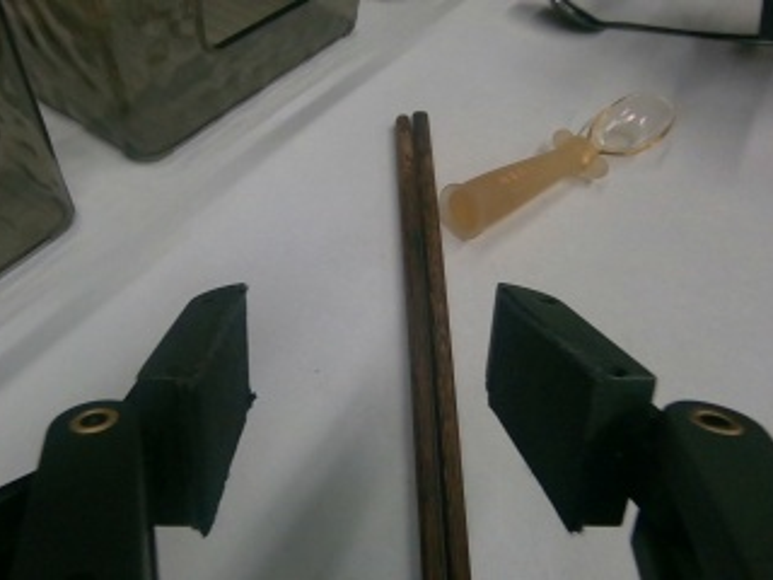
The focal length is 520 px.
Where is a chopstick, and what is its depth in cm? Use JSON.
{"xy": [436, 416], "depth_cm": 14.8}
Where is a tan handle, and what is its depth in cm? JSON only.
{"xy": [479, 201], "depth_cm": 18.2}
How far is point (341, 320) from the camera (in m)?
0.17
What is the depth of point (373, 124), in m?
0.23
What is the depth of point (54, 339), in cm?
15.2
